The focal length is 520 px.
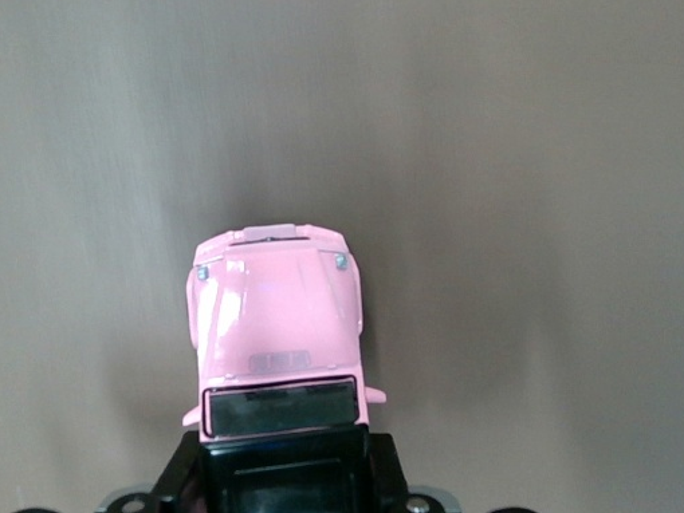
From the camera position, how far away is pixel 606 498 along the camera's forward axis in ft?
0.632

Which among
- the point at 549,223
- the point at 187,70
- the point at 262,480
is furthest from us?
the point at 549,223

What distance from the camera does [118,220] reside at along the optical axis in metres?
0.159

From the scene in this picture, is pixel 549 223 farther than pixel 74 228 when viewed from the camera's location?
Yes

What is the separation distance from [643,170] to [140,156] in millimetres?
168

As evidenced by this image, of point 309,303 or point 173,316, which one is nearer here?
point 309,303

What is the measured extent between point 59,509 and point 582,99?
221 mm

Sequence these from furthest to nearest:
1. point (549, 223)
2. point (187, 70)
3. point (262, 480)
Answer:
point (549, 223) > point (187, 70) > point (262, 480)

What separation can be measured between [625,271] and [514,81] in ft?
0.253

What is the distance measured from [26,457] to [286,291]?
10.5cm

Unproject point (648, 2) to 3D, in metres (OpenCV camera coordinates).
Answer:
(0.102, -0.085, 0.178)

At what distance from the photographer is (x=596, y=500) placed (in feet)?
0.630

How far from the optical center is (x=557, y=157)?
17.8cm

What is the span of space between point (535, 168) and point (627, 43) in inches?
2.04

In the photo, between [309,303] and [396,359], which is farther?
[396,359]

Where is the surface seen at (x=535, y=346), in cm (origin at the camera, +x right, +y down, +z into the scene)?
(6.7, 3.1, 18.3)

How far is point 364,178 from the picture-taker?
6.65 inches

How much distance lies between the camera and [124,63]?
0.508 ft

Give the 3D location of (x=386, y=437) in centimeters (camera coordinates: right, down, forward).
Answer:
(1.3, 5.4, 15.5)

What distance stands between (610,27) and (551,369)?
118 millimetres

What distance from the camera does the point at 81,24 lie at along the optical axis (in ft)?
0.500

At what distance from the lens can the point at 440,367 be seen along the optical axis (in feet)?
0.587

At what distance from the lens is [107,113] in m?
0.156
